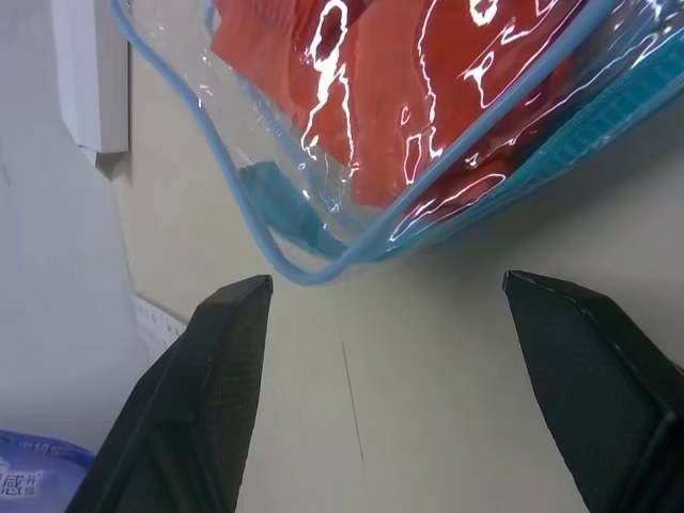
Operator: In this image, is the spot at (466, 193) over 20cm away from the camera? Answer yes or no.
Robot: No
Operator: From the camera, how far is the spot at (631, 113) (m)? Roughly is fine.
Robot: Around 0.08m
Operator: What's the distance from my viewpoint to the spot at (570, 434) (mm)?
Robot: Around 75mm
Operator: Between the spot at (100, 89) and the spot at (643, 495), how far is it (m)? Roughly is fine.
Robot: Around 0.39m
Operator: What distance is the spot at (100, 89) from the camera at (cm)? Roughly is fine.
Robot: Around 33cm
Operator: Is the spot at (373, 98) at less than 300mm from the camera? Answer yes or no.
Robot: Yes
